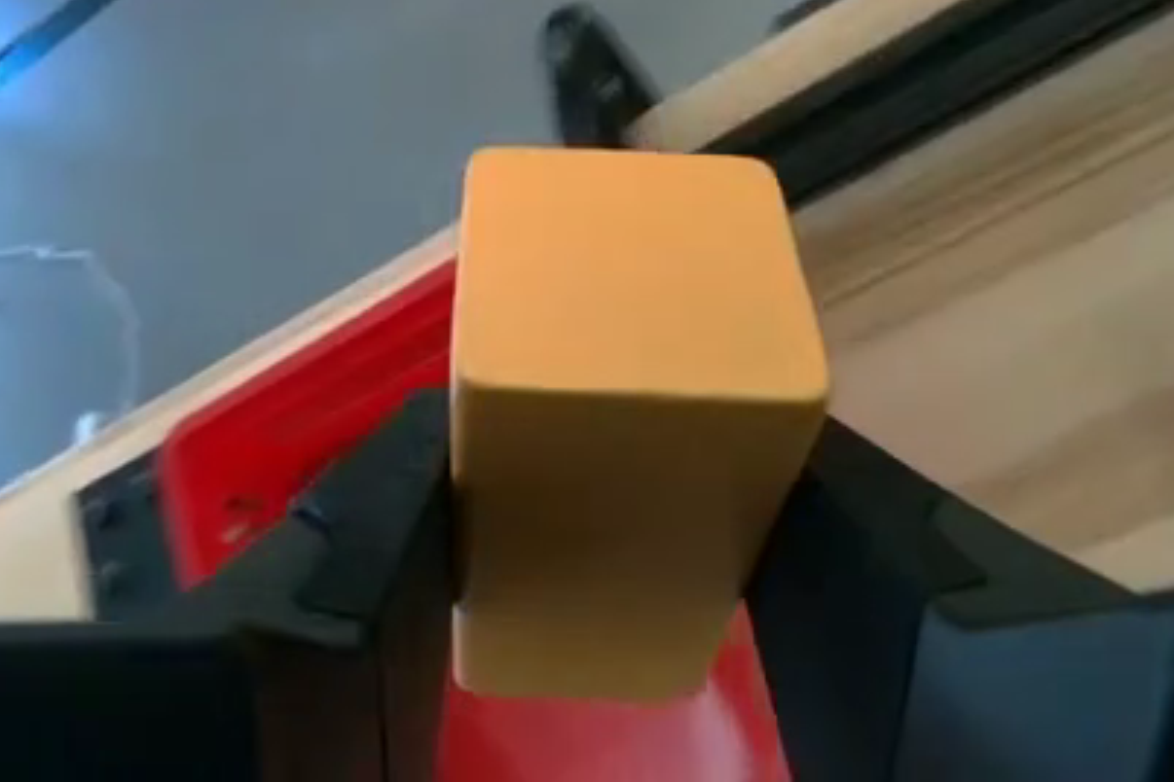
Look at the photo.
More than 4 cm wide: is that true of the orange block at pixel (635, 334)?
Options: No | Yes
No
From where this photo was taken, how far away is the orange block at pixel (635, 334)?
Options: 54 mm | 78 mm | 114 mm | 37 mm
78 mm
